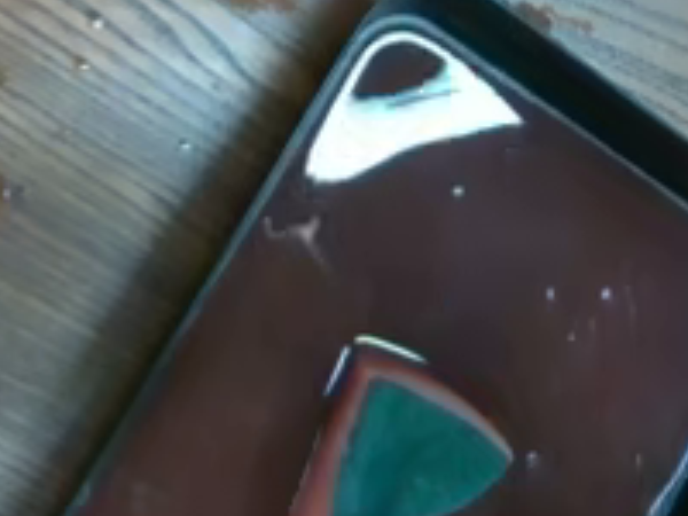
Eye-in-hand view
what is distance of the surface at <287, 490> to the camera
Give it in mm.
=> 335 millimeters.
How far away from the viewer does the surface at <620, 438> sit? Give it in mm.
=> 361 millimeters.
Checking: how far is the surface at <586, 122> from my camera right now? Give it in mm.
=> 342 millimeters.
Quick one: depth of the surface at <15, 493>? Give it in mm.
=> 322 millimeters.
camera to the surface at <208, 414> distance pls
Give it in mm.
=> 327 millimeters.
